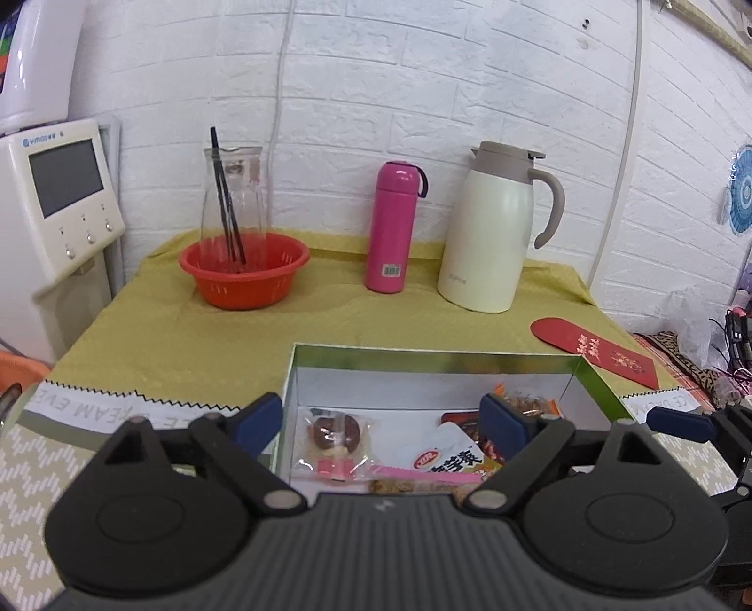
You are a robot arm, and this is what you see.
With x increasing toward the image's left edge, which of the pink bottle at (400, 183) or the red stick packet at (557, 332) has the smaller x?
the red stick packet
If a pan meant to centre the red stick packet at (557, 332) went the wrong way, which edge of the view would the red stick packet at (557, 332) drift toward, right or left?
right
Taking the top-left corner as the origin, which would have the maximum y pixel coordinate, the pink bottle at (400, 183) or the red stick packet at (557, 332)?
the red stick packet
